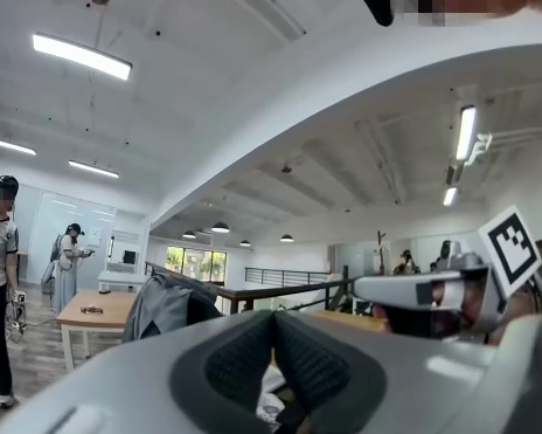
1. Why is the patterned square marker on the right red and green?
The marker is actually black and white, not red and green.
2. how far is it the garment at pixel column 166, row 304 to the spot at column 409, row 197
Approximately 6.73 m
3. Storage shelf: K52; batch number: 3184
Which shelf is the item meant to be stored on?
It should be stored on shelf K52.
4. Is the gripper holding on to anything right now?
Nothing that can be seen
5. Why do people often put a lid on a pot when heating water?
A lid keeps heat in, so the water boils faster.
6. Is the gap between the camera and the garment at pixel column 166, row 304 smaller than 0.3 m? Yes or no?
No
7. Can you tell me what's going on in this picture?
It shows a wide-angle view of a bright indoor room with a white ceiling, strip lights, a wooden table and a few people standing on the left, with dark gripper fingers in the foreground.
